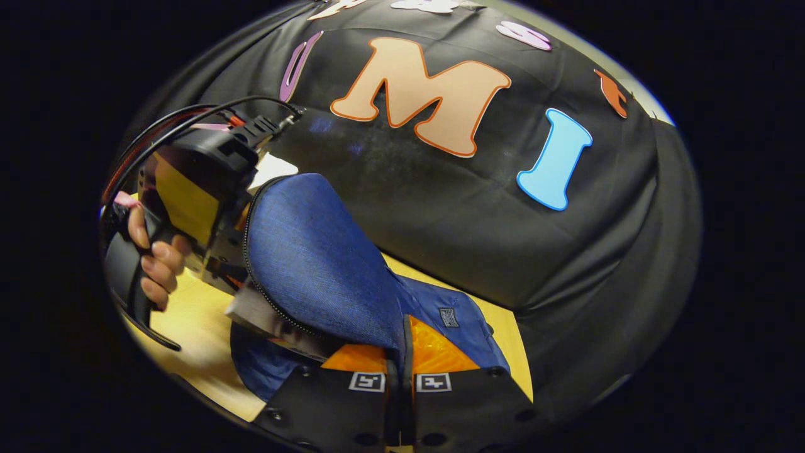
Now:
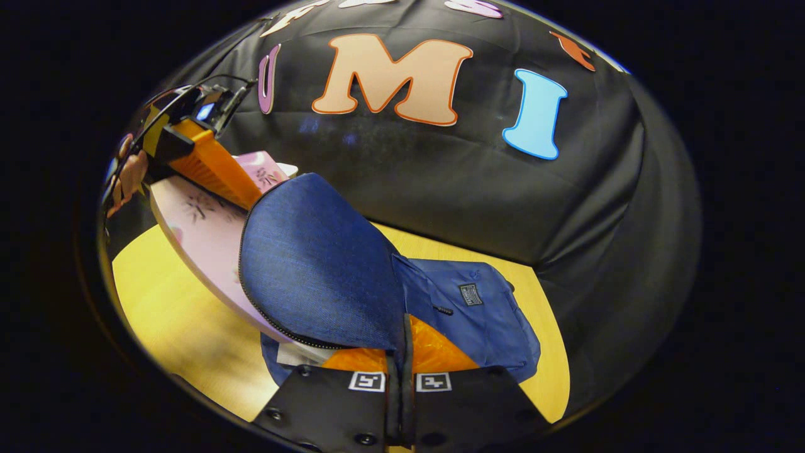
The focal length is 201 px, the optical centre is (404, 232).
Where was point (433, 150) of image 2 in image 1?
[443, 180]
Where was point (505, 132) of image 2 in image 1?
[521, 175]
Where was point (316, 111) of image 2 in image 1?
[333, 111]
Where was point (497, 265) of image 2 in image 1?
[477, 301]
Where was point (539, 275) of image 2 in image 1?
[518, 320]
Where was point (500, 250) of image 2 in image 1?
[486, 292]
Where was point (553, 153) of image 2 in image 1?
[562, 204]
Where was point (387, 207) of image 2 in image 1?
[381, 230]
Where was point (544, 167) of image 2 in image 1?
[549, 217]
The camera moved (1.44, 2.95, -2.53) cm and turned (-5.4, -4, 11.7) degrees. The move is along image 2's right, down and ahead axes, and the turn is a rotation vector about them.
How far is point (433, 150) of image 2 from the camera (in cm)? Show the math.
Match in image 1: (443, 180)
Lens distortion: too large to triangulate
Depth ≈ 43.2 cm
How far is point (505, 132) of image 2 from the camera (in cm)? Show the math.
Match in image 1: (521, 175)
Lens distortion: too large to triangulate
Depth ≈ 37.3 cm
